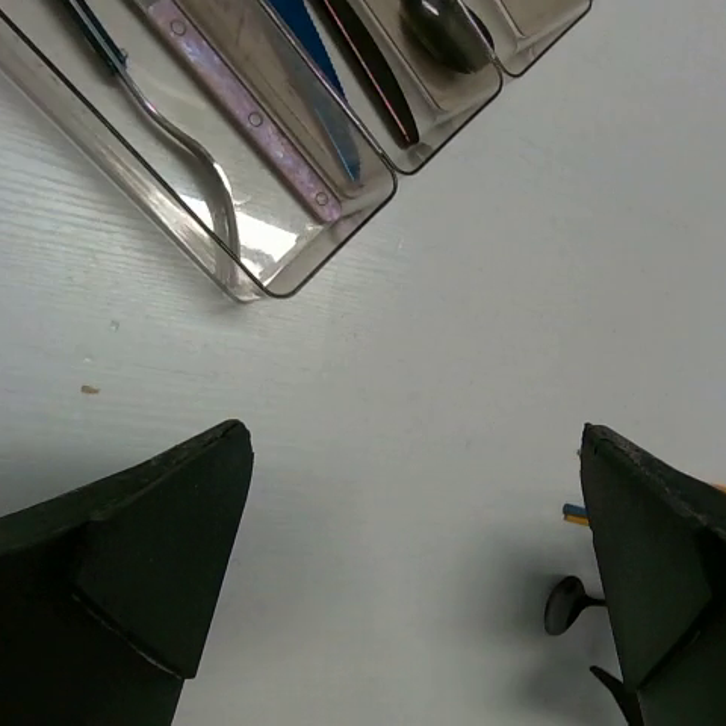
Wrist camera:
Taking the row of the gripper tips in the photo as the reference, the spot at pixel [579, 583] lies below it.
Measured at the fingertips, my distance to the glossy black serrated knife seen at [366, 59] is 23.6 cm.
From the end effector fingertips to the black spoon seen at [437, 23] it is 25.5 cm.
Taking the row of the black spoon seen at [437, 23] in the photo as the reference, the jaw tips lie below it.
